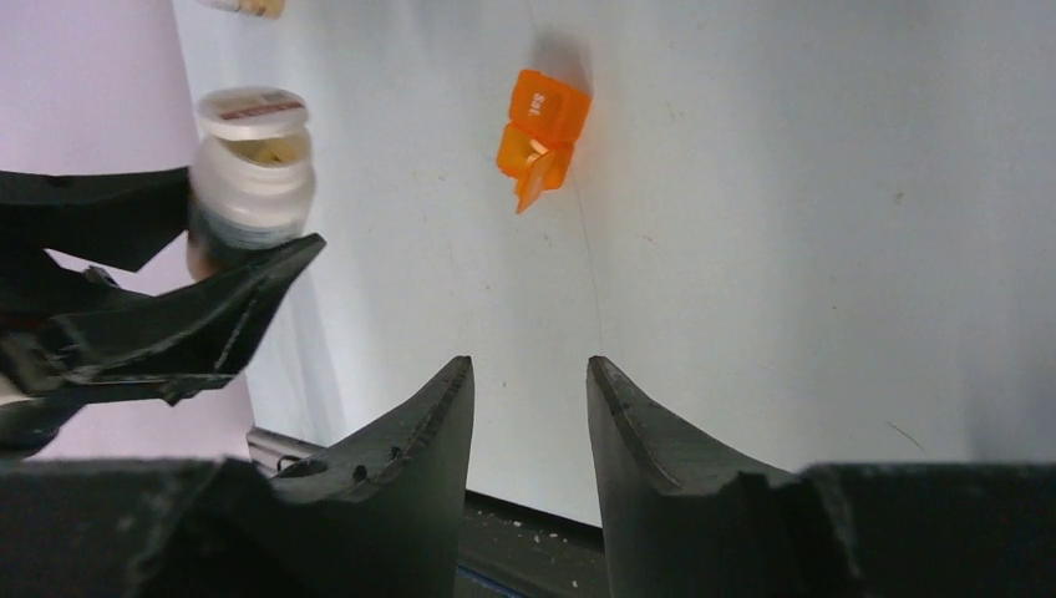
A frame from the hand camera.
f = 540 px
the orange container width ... 4.1 centimeters
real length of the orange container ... 6.3 centimeters
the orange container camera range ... 27.9 centimeters
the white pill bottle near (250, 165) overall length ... 7.1 centimeters
